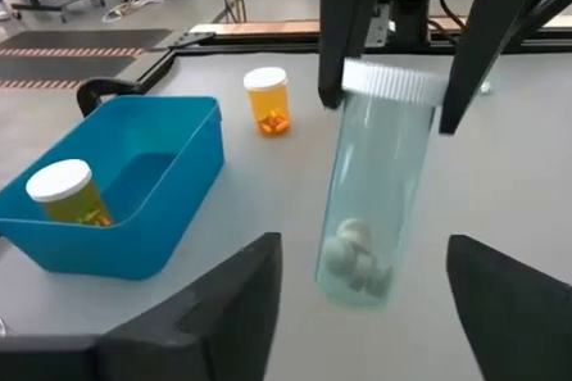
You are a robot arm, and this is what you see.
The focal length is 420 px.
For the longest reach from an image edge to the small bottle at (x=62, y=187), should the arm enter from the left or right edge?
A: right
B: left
A

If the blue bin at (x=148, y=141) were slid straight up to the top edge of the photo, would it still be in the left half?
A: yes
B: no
A

